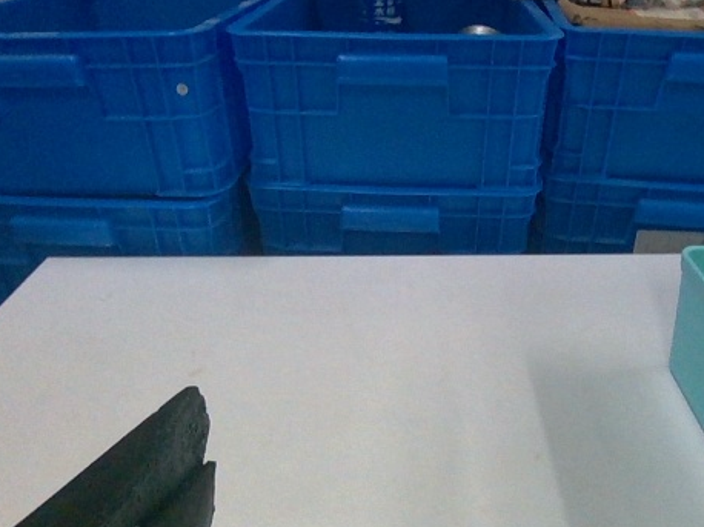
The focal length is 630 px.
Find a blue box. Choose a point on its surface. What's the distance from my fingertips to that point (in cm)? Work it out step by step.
Where the fingertips would meet: at (466, 395), depth ≈ 10.0 cm
Blue box: at (423, 108), depth ≈ 60.2 cm
Ahead = object depth − fingertip depth = 60.2 − 10.0 = 50.2 cm
Right of the fingertips ≈ 0.2 cm
Down from the fingertips ≈ -16.5 cm
Total distance = √(ahead² + right² + down²) = √(50.2² + 0.2² + (-16.5)²) = 52.8 cm
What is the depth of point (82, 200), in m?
0.608
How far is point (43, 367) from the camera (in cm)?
48.2
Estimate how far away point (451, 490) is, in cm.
38.1
